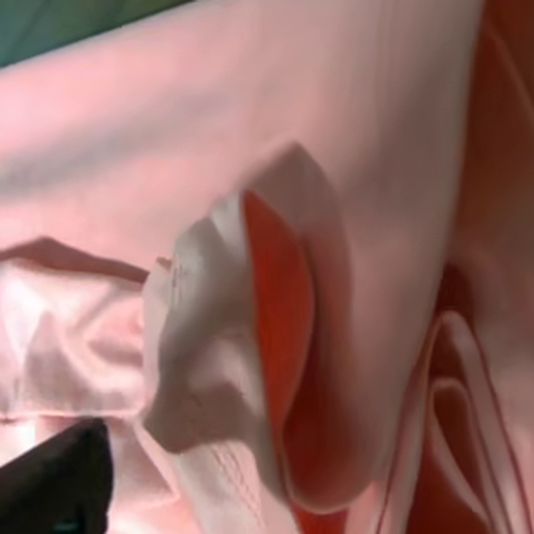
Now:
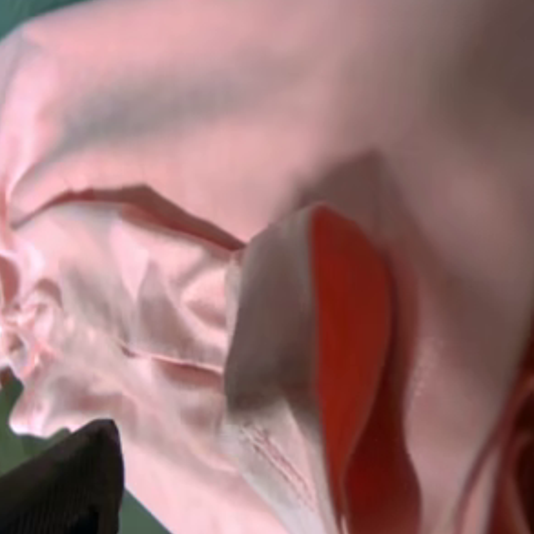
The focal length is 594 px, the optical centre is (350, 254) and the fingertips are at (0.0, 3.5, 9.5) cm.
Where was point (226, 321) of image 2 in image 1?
[138, 349]
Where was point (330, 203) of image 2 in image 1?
[256, 190]
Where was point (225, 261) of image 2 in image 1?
[135, 291]
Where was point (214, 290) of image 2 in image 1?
[120, 325]
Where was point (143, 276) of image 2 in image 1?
[34, 329]
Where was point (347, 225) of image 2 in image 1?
[271, 211]
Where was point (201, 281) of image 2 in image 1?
[107, 315]
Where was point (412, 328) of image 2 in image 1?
[341, 296]
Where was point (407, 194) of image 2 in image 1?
[329, 174]
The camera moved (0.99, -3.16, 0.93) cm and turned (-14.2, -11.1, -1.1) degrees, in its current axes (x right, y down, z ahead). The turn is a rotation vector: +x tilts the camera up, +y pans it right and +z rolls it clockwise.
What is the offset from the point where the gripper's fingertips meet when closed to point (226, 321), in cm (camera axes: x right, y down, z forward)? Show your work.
Same point in image 1: (138, 349)
Lens distortion: small
Corrected for the turn = (138, 349) rotated by (14.2, 11.1, 1.1) degrees = (262, 197)
Shift in y = 197 - 321 = -124 px
Pixels from centre = 197 - 254 = -57 px
Depth = (focal length * move down - pixels from centre * move ahead) / shift = (594 * (-3.16) - (-57) * 0.93) / (-124) = (-1877.04 - (-53.01)) / (-124) = -1824.03 / (-124) = 14.7 cm
Right of the camera = (x - centre x) * depth / focal length = (226 - 350) * 14.7 / 594 = -3.1 cm
Down from the camera = (y - centre y) * depth / focal length = (321 - 254) * 14.7 / 594 = 1.7 cm
Offset = (right, down, depth) - fingertips = (-3.1, 1.7, 14.7) - (0.0, 3.5, 9.5) = (-3.1, -1.8, 5.2) cm
Is that point where the fingertips would close? no
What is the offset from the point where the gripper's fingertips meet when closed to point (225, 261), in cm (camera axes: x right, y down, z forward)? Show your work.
Same point in image 1: (135, 291)
Lens distortion: small
Corrected for the turn = (135, 291) rotated by (14.2, 11.1, 1.1) degrees = (257, 141)
Shift in y = 141 - 261 = -120 px
Pixels from centre = 141 - 254 = -113 px
Depth = (focal length * move down - pixels from centre * move ahead) / shift = (594 * (-3.16) - (-113) * 0.93) / (-120) = (-1877.04 - (-105.09)) / (-120) = -1771.95 / (-120) = 14.8 cm
Right of the camera = (x - centre x) * depth / focal length = (225 - 350) * 14.8 / 594 = -3.1 cm
Down from the camera = (y - centre y) * depth / focal length = (261 - 254) * 14.8 / 594 = 0.2 cm
Offset = (right, down, depth) - fingertips = (-3.1, 0.2, 14.8) - (0.0, 3.5, 9.5) = (-3.1, -3.3, 5.3) cm
Is that point where the fingertips would close? no
